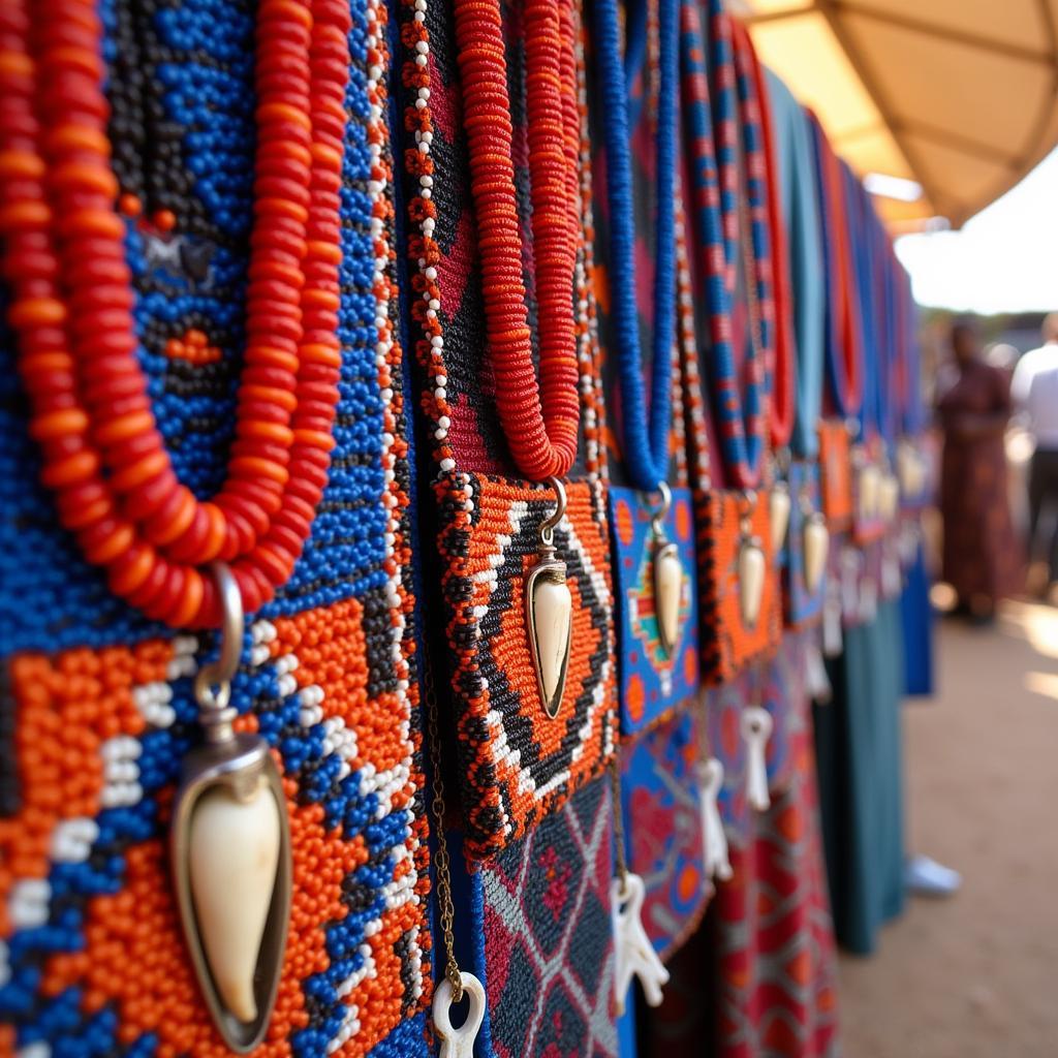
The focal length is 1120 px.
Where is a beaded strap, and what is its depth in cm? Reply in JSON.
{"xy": [777, 258], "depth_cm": 51.3}
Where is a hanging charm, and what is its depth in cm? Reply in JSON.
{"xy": [234, 850], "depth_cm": 21.6}
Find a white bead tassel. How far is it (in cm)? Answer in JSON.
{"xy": [713, 820], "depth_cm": 43.9}
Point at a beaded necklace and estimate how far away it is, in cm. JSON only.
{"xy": [838, 282], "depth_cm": 63.6}
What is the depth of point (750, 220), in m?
0.492
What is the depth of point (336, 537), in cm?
24.7
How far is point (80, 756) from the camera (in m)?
0.208
